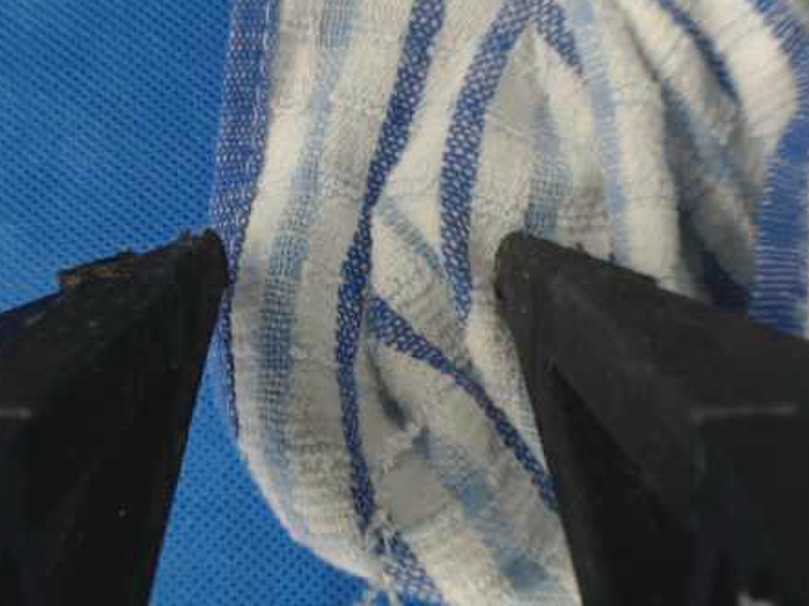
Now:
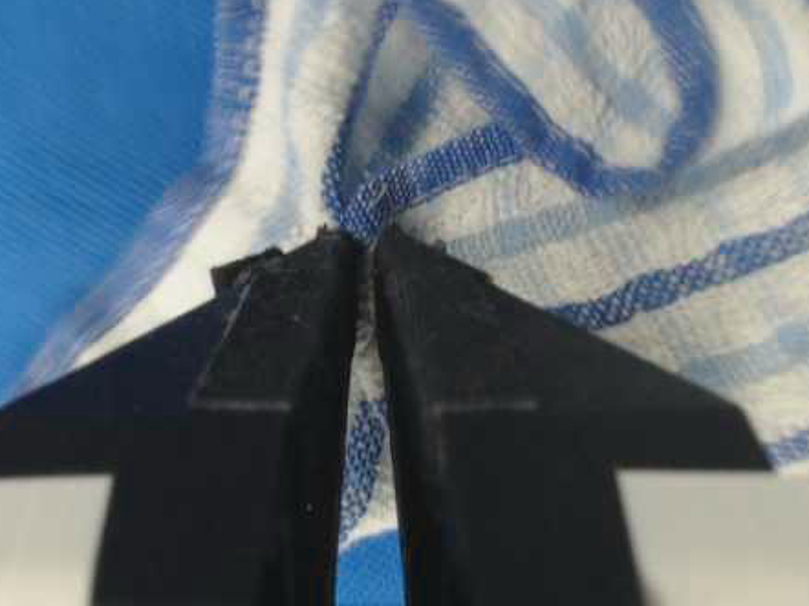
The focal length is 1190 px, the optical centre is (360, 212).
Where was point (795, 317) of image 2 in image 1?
out of view
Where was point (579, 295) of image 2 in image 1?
out of view
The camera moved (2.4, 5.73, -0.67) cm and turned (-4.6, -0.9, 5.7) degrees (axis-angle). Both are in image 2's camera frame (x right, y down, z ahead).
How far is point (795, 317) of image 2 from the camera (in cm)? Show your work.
Match in image 1: out of view, so can't triangulate
Estimated depth ≈ 17.8 cm
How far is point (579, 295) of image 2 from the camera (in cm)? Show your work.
Match in image 1: out of view, so can't triangulate
Estimated depth ≈ 17.7 cm
